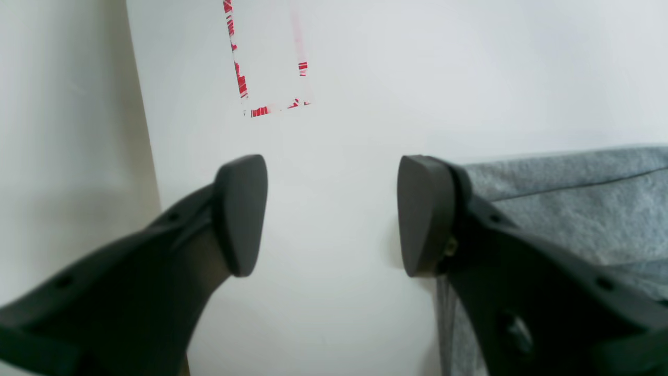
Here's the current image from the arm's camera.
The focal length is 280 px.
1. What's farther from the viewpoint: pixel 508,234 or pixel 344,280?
pixel 344,280
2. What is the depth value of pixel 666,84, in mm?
approximately 197 mm
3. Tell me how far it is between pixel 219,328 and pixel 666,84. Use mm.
approximately 475 mm
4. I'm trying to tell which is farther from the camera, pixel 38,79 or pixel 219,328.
pixel 38,79
